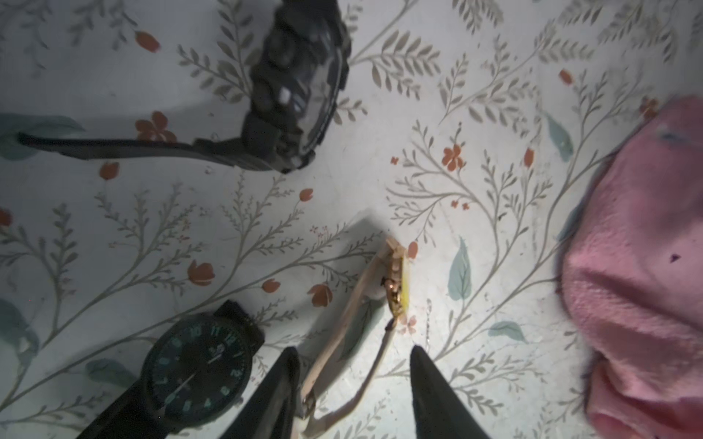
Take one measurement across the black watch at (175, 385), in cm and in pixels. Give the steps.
Physical size ≈ 3.6 cm
Edge pixels: (144, 360), (214, 418)
Size in pixels = √((214 − 144)² + (418 − 360)²) = 91 px
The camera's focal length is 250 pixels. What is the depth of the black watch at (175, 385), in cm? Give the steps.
Depth = focal length × physical size ÷ size in pixels = 250 × 3.6 ÷ 91 = 9.9 cm
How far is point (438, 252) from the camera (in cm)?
13.3
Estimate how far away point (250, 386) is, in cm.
12.0
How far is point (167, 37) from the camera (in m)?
0.11
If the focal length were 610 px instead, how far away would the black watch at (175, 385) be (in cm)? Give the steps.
Depth = focal length × physical size ÷ size in pixels = 610 × 3.6 ÷ 91 = 24.1 cm
